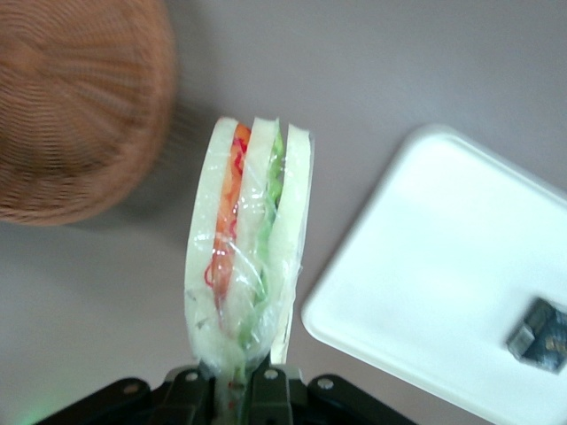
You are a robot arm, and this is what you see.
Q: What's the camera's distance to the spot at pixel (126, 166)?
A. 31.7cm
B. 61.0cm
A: A
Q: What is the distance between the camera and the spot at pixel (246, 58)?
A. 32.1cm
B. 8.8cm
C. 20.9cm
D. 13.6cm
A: A
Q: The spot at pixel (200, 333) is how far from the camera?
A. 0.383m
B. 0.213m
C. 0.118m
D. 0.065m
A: C
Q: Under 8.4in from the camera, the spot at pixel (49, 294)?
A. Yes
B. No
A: B
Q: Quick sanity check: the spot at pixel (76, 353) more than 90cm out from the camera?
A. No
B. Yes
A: A
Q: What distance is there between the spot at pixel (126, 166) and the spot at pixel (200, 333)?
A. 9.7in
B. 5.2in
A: A
